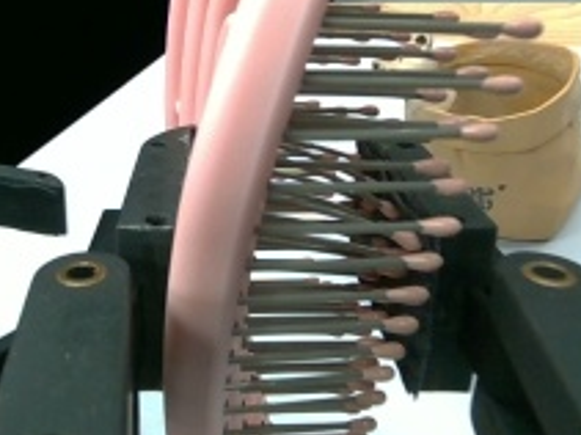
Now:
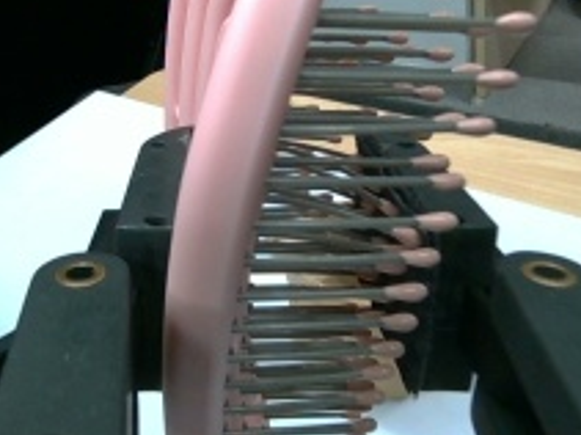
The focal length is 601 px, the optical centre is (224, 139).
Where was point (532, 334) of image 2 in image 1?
on the gripper
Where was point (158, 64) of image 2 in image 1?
hidden
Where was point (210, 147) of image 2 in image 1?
moved
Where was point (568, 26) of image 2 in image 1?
out of view
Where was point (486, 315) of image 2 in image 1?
on the gripper
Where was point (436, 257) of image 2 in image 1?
on the gripper
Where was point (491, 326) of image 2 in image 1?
on the gripper
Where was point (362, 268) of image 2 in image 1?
on the gripper
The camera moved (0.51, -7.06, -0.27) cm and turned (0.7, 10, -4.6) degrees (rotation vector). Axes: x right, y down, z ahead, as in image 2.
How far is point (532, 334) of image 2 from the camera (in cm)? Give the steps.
In image 1: it moves with the camera, so can't triangulate
Depth: about 6.2 cm
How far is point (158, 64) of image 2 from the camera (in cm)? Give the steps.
In image 1: hidden, so can't triangulate
Depth: about 173.9 cm
